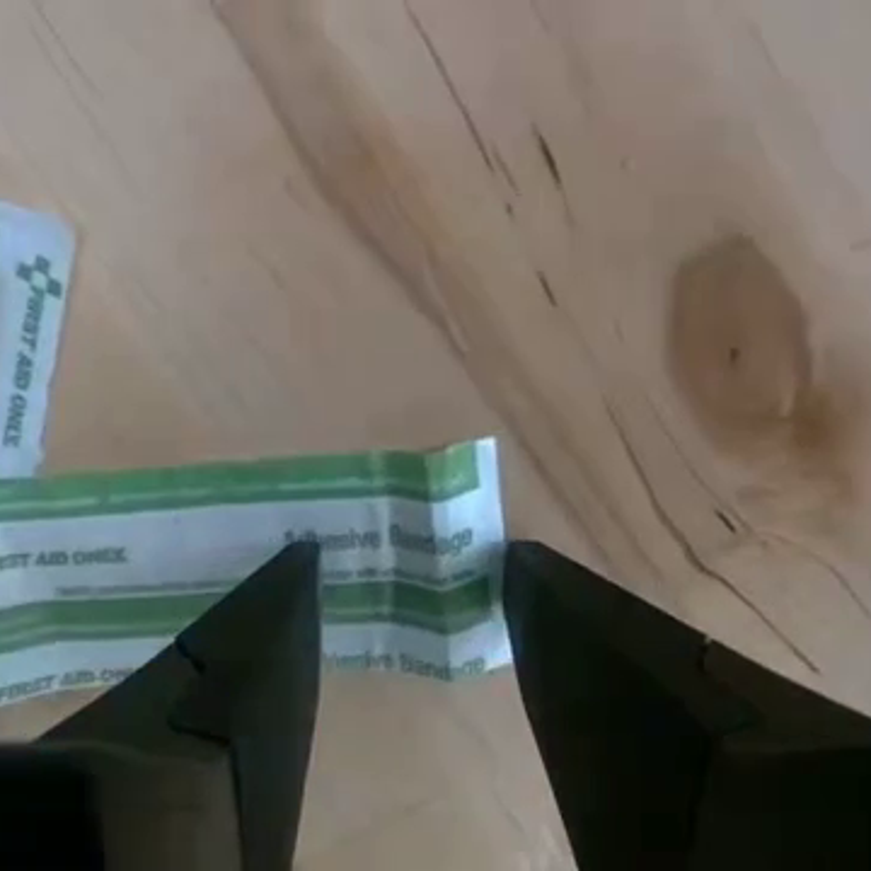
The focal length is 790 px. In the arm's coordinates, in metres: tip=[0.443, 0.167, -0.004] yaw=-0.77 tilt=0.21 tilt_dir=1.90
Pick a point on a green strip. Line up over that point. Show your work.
Green strip: at (436, 475)
Where the gripper would land: (424, 569)
Gap right in the image ≈ 0.001 m
Gap up in the image ≈ 0.013 m
Image right, in the arm's axes = (cos(yaw), sin(yaw)) = (cos(-0.77), sin(-0.77)) = (0.718, -0.696)
Image up, in the arm's axes = (-sin(yaw), cos(yaw)) = (0.696, 0.718)
Move = gap right · image right + gap up · image up = 0.001 · (0.718, -0.696) + 0.013 · (0.696, 0.718) = (0.010, 0.009) m
Target = tip + move = (0.443, 0.167) + (0.010, 0.009) = (0.453, 0.176) m
Length of the move = √(0.010² + 0.009²) = 0.013 m
Already lined up (within 0.02 m)? 0.013 < 0.02, so yes
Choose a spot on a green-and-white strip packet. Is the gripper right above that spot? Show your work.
Green-and-white strip packet: at (76, 564)
Where the gripper would land: (424, 569)
Gap right in the image ≈ -0.050 m
Gap up in the image ≈ -0.003 m
Image right, in the arm's axes = (cos(yaw), sin(yaw)) = (cos(-0.77), sin(-0.77)) = (0.718, -0.696)
Image up, in the arm's axes = (-sin(yaw), cos(yaw)) = (0.696, 0.718)
Move = gap right · image right + gap up · image up = -0.050 · (0.718, -0.696) + (-0.003) · (0.696, 0.718) = (-0.038, 0.033) m
Target = tip + move = (0.443, 0.167) + (-0.038, 0.033) = (0.405, 0.200) m
Length of the move = √((-0.038)² + 0.033²) = 0.050 m
Lined up (within 0.02 m)? 0.050 ≥ 0.02, so no
